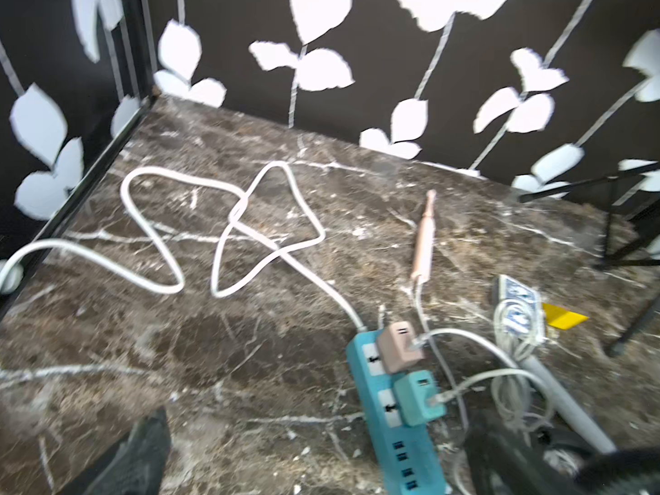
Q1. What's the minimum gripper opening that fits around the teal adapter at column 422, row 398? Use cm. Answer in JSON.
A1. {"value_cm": 4.0}

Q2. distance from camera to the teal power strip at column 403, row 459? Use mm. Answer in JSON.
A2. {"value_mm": 298}

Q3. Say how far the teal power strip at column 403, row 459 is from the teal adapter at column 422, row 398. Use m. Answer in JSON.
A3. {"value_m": 0.063}

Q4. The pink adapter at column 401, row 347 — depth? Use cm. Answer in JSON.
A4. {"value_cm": 31.5}

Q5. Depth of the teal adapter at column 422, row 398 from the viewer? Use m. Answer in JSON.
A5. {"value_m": 0.289}

